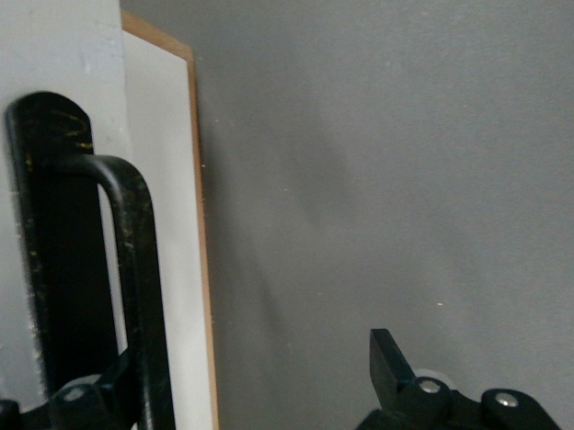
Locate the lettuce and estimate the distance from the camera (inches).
lettuce not found
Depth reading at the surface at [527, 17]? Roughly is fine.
around 8 in
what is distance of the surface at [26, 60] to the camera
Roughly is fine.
around 5 in
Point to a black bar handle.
[132, 269]
